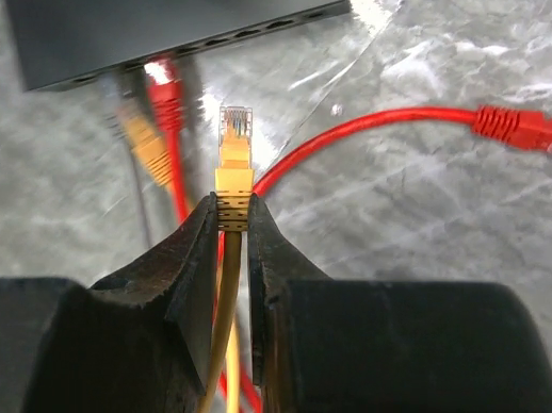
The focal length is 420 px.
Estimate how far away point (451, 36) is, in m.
0.167
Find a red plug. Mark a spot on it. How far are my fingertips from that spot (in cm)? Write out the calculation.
Where the fingertips would meet: pixel (232, 207), depth ≈ 14.9 cm
Red plug: pixel (524, 130), depth ≈ 15.4 cm
Ahead = object depth - fingertip depth = 15.4 - 14.9 = 0.5 cm
Right of the fingertips ≈ 10.8 cm
Down from the fingertips ≈ -2.8 cm
Straight-line distance = √(ahead² + right² + down²) = √(0.5² + 10.8² + (-2.8)²) = 11.2 cm
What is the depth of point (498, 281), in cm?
17.5
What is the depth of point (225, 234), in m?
0.139
